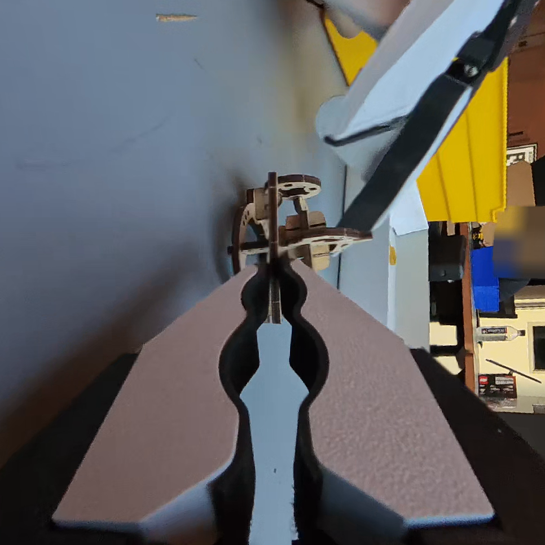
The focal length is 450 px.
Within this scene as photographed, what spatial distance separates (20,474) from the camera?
6.9 cm

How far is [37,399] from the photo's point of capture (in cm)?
9.6

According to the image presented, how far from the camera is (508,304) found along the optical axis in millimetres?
2895

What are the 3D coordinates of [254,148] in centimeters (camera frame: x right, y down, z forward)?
(-0.7, -5.1, 19.9)

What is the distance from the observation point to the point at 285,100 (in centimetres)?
23.3

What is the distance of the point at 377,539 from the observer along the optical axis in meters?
0.063

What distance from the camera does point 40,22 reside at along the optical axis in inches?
4.24

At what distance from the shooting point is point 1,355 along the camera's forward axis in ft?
0.298

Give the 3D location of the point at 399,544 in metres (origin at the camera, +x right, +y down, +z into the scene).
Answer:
(0.017, 0.037, 0.058)

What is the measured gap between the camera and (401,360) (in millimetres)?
92

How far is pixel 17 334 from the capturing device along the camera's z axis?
9.4 centimetres
